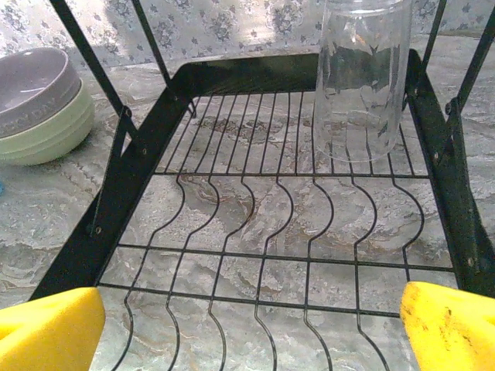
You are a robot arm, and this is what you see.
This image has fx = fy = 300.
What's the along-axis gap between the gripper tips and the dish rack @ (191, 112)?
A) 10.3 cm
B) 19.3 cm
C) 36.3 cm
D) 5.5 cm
C
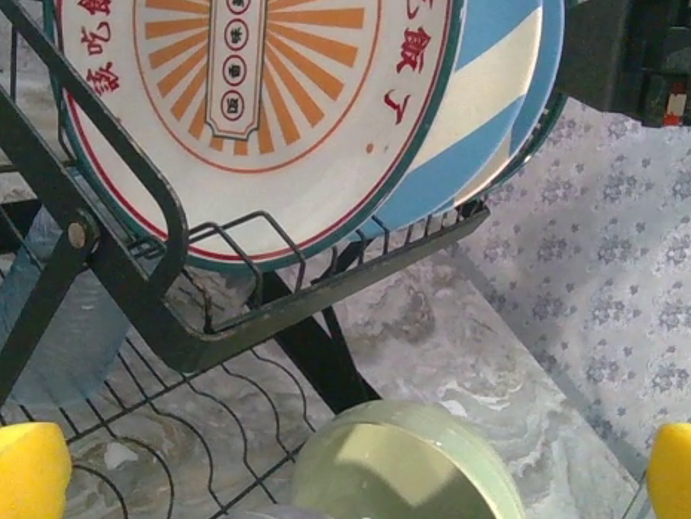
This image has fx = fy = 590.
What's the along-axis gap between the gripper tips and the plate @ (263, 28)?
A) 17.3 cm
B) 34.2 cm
A
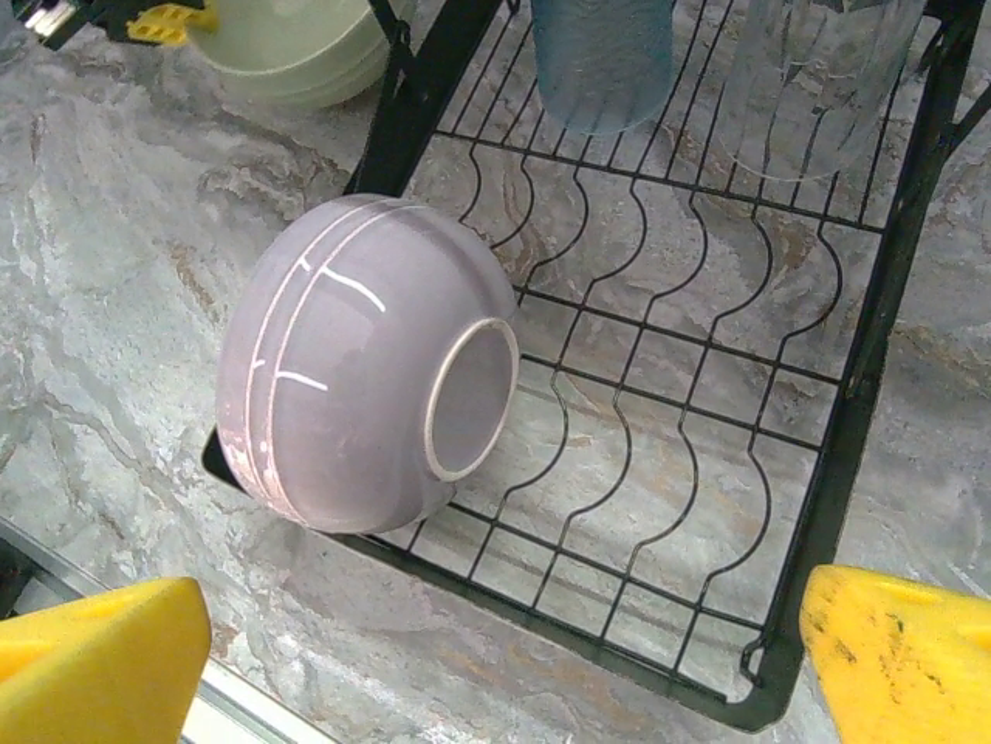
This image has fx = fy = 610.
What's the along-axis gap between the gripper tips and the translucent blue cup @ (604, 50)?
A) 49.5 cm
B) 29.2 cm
B
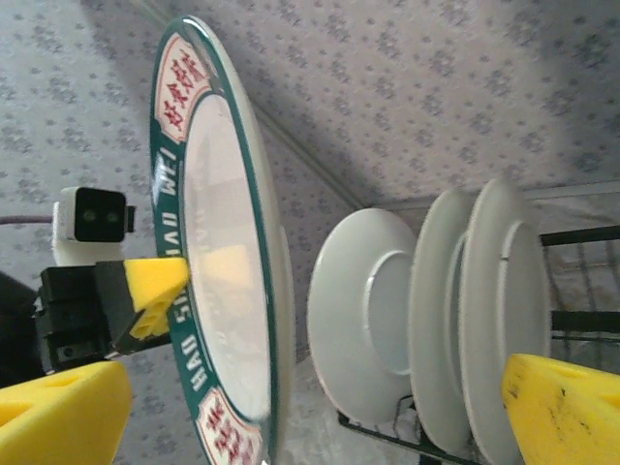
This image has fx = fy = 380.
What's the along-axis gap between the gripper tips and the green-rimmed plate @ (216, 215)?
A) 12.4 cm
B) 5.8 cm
A
